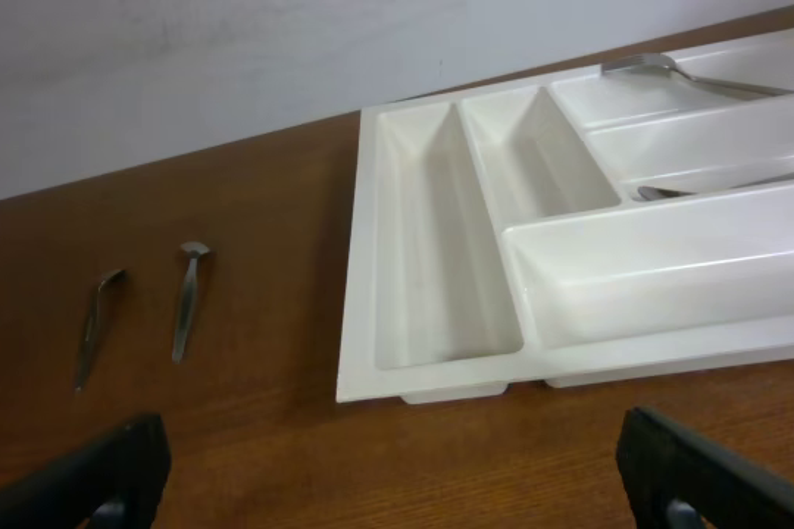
What's the distance from the claw tips to the metal spoon located at (x=194, y=249)?
[A] 363 millimeters
[B] 763 millimeters
[A] 363 millimeters

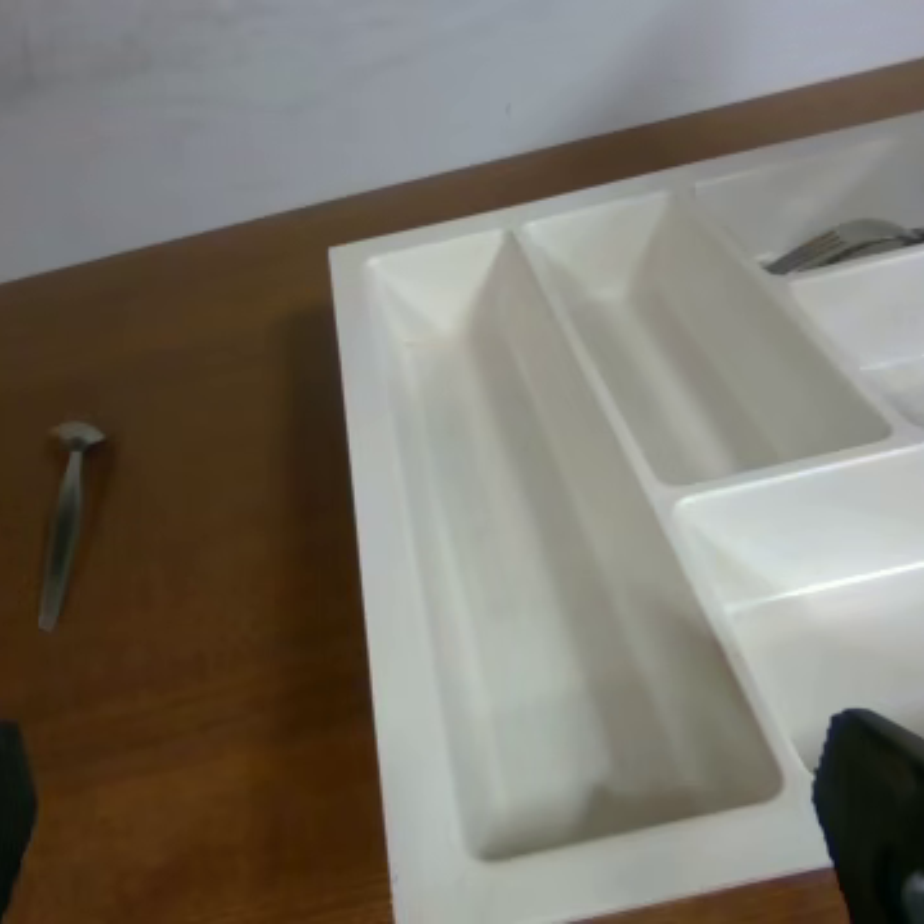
What's the distance from the claw tips to the metal spoon located at (x=78, y=435)?
[A] 363 millimeters
[B] 3267 millimeters
[C] 755 millimeters
[D] 1571 millimeters
[A] 363 millimeters

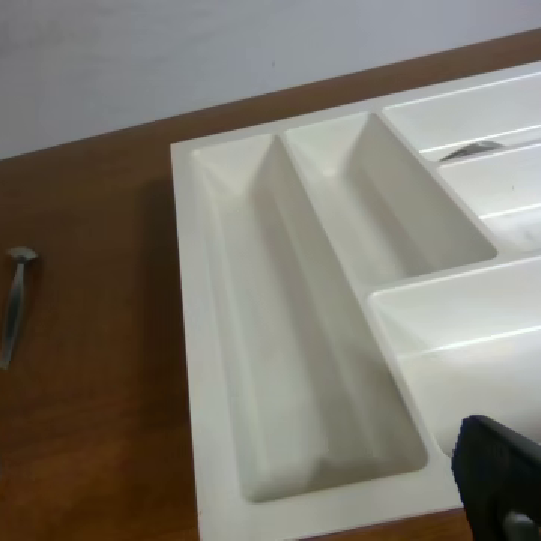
What's the distance from the claw tips to the metal spoon located at (x=21, y=254)?
[A] 247 millimeters
[B] 901 millimeters
[C] 585 millimeters
[D] 380 millimeters
[D] 380 millimeters

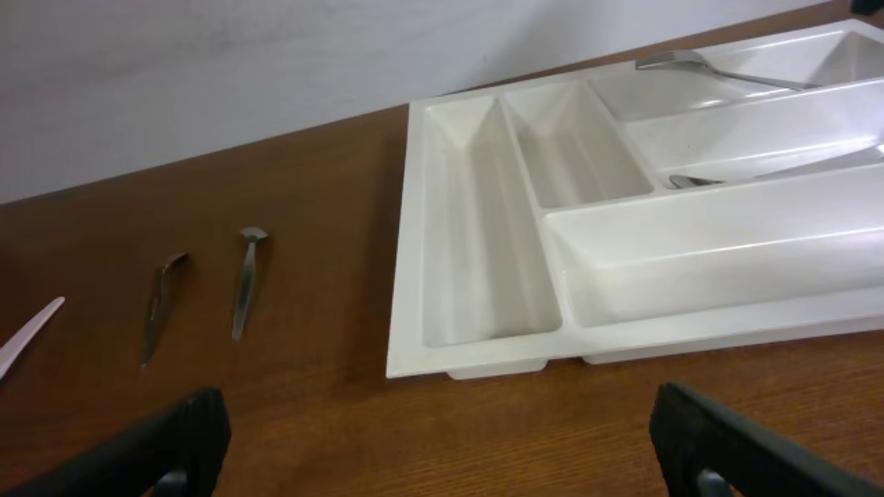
What's the distance from the claw tips to the metal handle located at (x=246, y=278)?
[A] 324 millimeters
[B] 583 millimeters
[A] 324 millimeters

